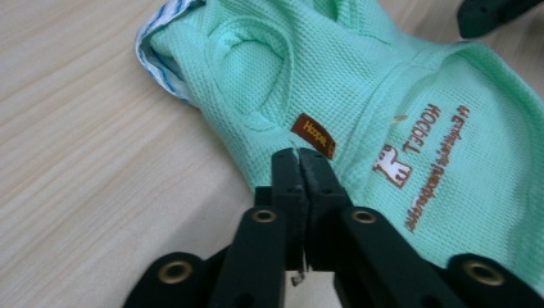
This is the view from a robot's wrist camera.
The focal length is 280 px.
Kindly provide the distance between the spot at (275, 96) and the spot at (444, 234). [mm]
About 116 mm, straight-line.
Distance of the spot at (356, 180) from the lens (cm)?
I'd estimate 13.6 cm.
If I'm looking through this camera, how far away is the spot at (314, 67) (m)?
0.154 m or so.
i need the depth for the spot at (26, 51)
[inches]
The camera is 6.7 in from the spot at (26, 51).
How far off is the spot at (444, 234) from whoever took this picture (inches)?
It's roughly 5.7 in from the lens.
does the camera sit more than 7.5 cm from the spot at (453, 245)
Yep.
